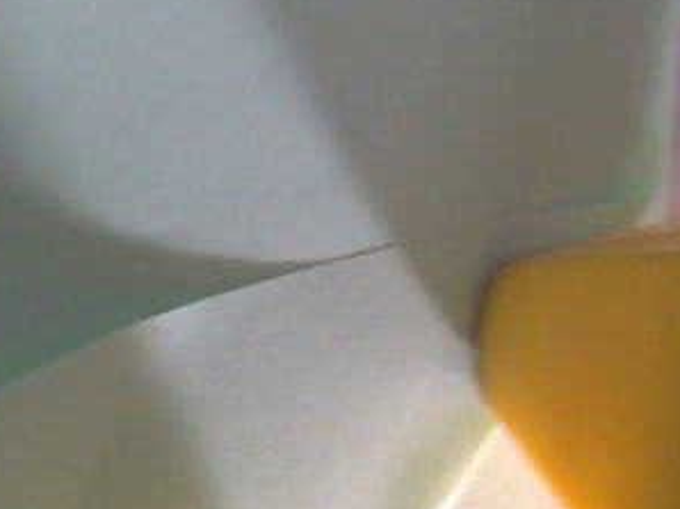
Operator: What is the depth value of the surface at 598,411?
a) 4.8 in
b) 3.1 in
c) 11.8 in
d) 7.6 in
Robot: b)
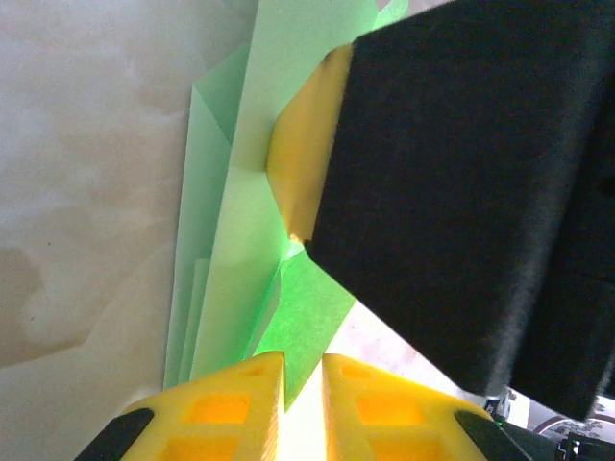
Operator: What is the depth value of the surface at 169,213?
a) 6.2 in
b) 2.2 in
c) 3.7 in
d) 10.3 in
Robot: c)
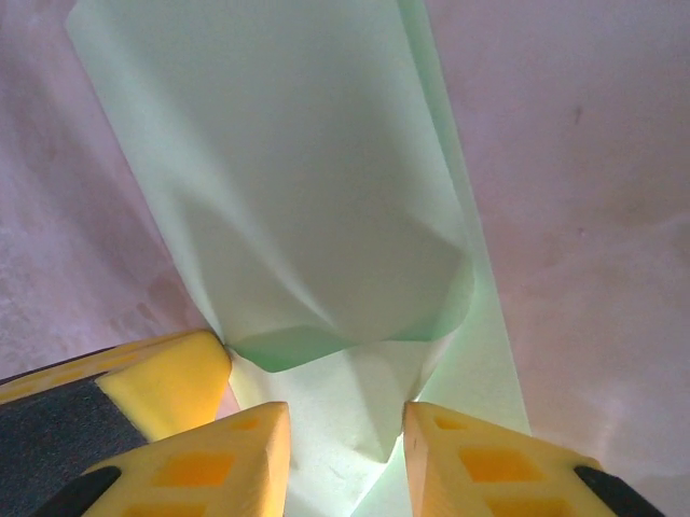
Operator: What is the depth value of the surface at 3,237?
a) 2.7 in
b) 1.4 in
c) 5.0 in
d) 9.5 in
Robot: d)
